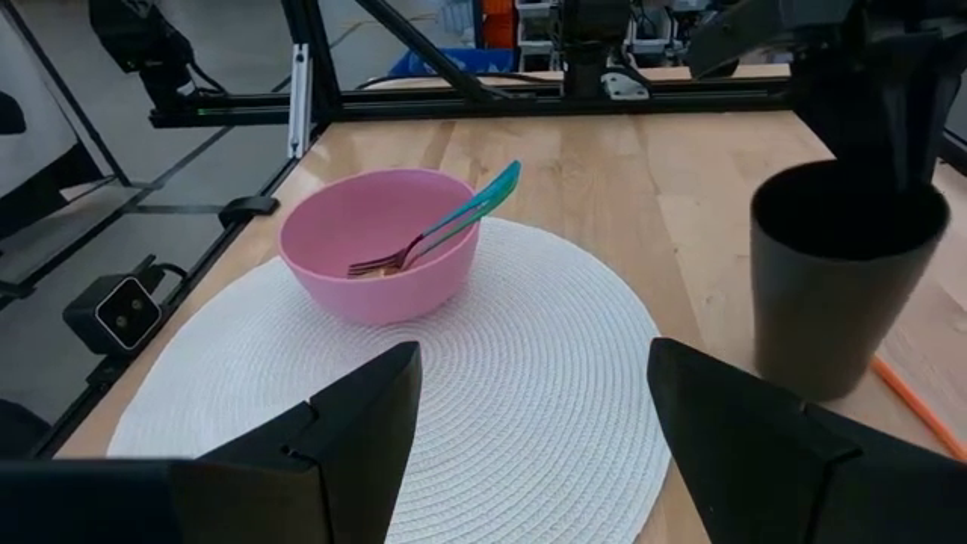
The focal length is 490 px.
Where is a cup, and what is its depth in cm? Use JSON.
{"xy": [848, 233], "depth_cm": 25.4}
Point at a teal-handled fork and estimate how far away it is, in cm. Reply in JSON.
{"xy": [481, 204], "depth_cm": 35.1}
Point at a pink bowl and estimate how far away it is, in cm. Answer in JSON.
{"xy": [351, 225], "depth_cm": 40.3}
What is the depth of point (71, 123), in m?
2.180
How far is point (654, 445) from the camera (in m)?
0.279
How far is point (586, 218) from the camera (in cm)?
46.7
